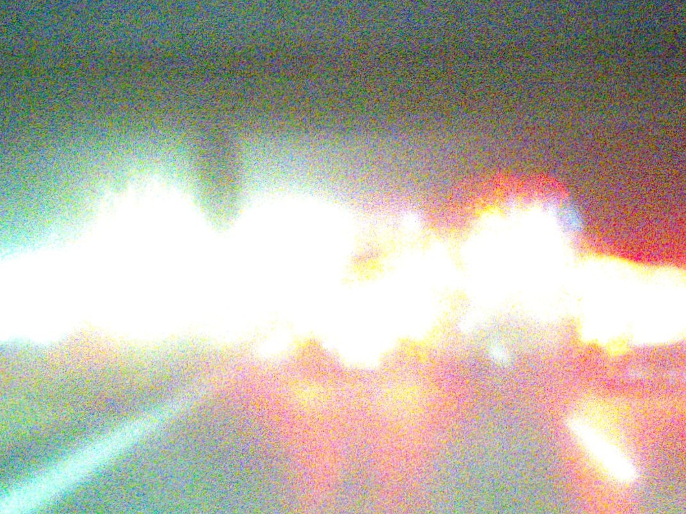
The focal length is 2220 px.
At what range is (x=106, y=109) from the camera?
55956mm

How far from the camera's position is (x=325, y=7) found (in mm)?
21139

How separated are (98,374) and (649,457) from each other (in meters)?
7.88

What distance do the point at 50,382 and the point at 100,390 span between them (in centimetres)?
192

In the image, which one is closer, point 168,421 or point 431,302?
point 168,421

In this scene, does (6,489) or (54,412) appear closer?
(6,489)

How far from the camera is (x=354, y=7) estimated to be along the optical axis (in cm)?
2081

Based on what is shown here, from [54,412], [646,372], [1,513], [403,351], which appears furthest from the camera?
[403,351]

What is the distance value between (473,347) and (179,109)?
96.0ft

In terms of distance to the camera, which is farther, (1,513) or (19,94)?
(19,94)

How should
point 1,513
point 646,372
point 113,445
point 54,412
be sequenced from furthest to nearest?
point 646,372, point 54,412, point 113,445, point 1,513

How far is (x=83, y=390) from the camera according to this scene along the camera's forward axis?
21700mm

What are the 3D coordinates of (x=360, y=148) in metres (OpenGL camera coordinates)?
(0.16, 1.01, -20.86)

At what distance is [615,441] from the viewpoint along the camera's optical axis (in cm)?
1824

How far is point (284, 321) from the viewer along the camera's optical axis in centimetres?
2774

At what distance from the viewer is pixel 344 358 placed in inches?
1092

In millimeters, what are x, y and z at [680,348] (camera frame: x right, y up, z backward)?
(3799, -1024, -24846)

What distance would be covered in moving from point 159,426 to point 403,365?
8043 mm

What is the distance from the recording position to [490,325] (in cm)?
2775

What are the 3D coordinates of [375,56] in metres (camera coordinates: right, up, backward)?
(0.31, 1.87, -20.84)

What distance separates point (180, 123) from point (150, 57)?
9.09ft

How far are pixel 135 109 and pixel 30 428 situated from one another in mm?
38213

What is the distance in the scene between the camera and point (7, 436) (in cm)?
1748
